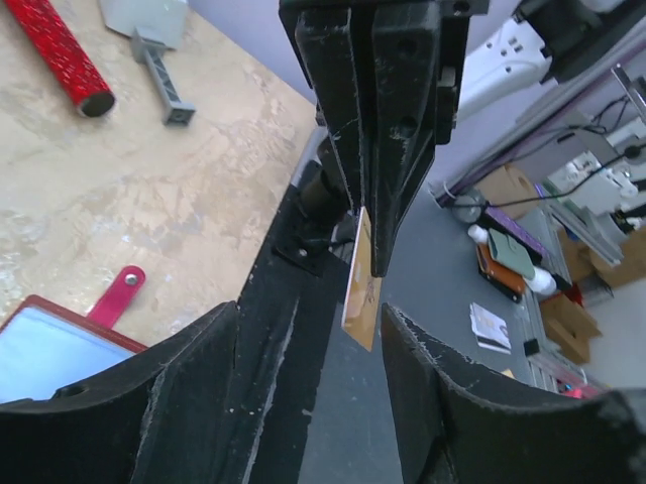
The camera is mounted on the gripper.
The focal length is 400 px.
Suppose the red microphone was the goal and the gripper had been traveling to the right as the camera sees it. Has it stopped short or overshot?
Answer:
Overshot
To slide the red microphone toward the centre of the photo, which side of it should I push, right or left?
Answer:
Left
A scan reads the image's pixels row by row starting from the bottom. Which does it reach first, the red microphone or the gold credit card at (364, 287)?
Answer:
The gold credit card
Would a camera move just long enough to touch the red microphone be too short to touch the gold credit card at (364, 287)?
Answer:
No
